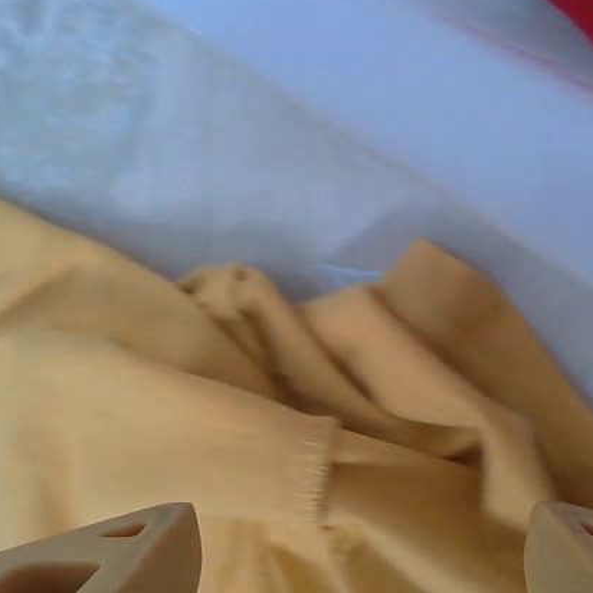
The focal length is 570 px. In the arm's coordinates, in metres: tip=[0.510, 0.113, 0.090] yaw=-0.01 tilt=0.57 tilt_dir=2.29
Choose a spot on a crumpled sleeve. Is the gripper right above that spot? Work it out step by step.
Crumpled sleeve: at (408, 400)
Where the gripper would land: (448, 449)
Offset right in the picture: about -0.009 m
Offset up in the picture: about 0.012 m
Picture right, in the arm's axes = (cos(yaw), sin(yaw)) = (cos(-0.01), sin(-0.01)) = (1.000, -0.010)
Picture up, in the arm's axes = (-sin(yaw), cos(yaw)) = (0.010, 1.000)
Move = offset right * picture right + offset up * picture up = -0.009 * (1.000, -0.010) + 0.012 * (0.010, 1.000) = (-0.009, 0.012) m
Goal = tip + move = (0.510, 0.113) + (-0.009, 0.012) = (0.501, 0.125) m
Distance to move = sqrt((-0.009)^2 + 0.012^2) = 0.015 m
Lined up (within 0.02 m)? 0.015 < 0.02, so yes
